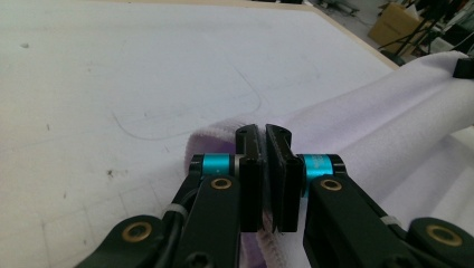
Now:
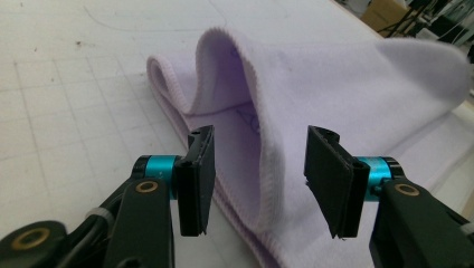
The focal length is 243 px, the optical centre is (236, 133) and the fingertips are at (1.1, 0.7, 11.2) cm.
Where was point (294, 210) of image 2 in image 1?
out of view
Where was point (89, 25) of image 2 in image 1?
[120, 140]
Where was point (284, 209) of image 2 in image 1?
out of view
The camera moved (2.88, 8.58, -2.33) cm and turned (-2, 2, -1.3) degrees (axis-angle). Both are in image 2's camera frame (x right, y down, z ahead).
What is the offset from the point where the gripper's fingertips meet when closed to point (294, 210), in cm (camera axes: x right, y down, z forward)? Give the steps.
Match in image 1: out of view, so can't triangulate
Depth ≈ 12.2 cm
Right of the camera = (x − centre x) × depth ÷ focal length = (294 − 236) × 12.2 ÷ 243 = 2.9 cm
Down from the camera = (y − centre y) × depth ÷ focal length = (210 − 133) × 12.2 ÷ 243 = 3.9 cm
Offset = (right, down, depth) − fingertips = (2.9, 3.9, 12.2) − (1.1, 0.7, 11.2) = (1.8, 3.2, 1.0) cm
Between the fingers? no
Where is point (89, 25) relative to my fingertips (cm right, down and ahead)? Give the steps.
Match in image 1: (120, 140)
Lens distortion: small
Corrected for the turn = (120, 140) rotated by (2, -2, 1.3) degrees = (109, 129)
Disparity in y = 129 − 25 = 104 px
Pixels from centre = 129 − 133 = -4 px
Depth = (focal length × move down − pixels from centre × move ahead) ÷ disparity = (243 × 8.58 − (-4) × (-2.33)) ÷ 104 = (2084.94 − 9.32) ÷ 104 = 2075.62 ÷ 104 = 20.0 cm
Right of the camera ≈ -12.2 cm
Down from the camera ≈ -9.0 cm
Offset = (right, down, depth) − fingertips = (-12.2, -9.0, 20.0) − (1.1, 0.7, 11.2) = (-13.3, -9.7, 8.8) cm
Between the fingers? no
